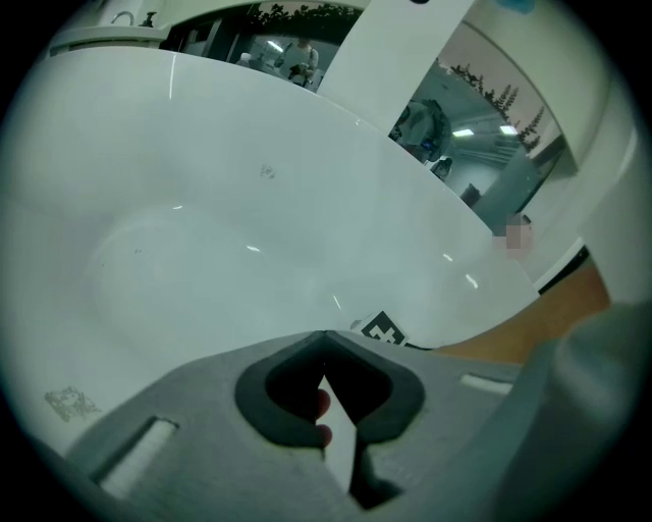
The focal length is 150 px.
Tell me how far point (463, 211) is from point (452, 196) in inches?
1.71

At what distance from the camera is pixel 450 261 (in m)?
0.326

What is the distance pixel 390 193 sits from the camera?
322 millimetres

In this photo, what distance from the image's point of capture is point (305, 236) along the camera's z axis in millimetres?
415

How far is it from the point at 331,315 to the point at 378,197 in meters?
0.357

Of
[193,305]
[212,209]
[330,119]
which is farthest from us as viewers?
[212,209]

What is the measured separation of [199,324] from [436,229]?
66.9 cm

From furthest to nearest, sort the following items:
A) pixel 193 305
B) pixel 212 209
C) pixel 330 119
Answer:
pixel 212 209 > pixel 193 305 > pixel 330 119

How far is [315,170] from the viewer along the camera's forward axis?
1.071ft

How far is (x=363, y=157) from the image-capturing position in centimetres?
29.6

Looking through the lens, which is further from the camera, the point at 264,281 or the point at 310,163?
the point at 264,281

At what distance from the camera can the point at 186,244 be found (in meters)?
0.363

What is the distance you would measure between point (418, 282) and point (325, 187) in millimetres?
353

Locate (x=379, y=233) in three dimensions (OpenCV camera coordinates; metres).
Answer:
(0.137, -0.064, 0.373)

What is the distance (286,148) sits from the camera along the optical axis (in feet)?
1.001

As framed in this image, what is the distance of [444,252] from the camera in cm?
32.9

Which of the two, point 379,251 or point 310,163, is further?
point 379,251

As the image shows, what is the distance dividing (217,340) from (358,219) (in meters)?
0.496

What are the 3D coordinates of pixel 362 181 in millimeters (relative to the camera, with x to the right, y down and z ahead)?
(84, -177, 323)

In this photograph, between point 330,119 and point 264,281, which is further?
point 264,281

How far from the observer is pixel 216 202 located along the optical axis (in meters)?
0.387

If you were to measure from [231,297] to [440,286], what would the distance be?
58.6 cm

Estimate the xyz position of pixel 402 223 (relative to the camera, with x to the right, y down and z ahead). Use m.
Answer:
(0.189, -0.087, 0.346)
